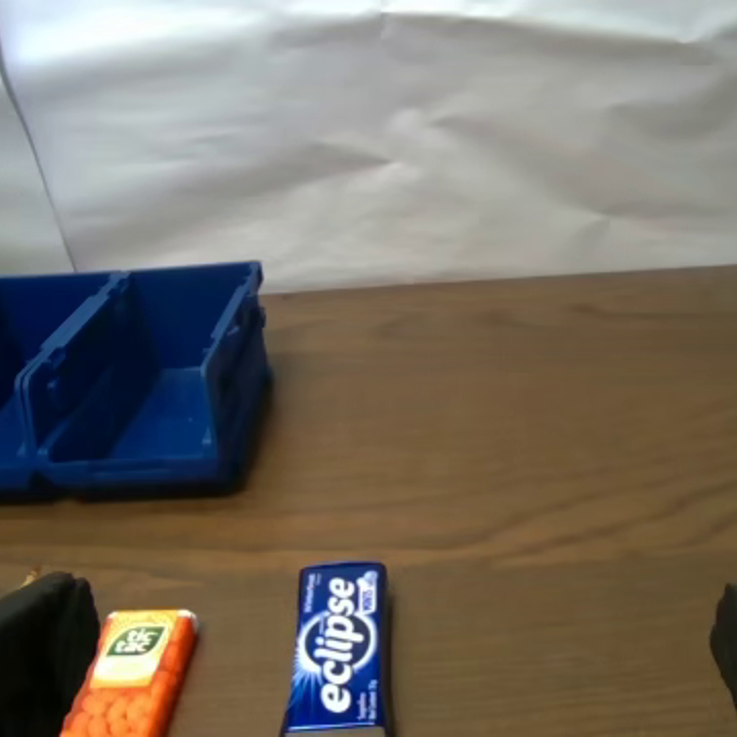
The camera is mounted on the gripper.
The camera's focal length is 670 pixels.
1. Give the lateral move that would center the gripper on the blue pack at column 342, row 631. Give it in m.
left by 0.029
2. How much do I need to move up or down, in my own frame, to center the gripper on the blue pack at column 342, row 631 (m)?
down by 0.140
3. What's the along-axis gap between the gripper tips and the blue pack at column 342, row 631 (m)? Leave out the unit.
0.111
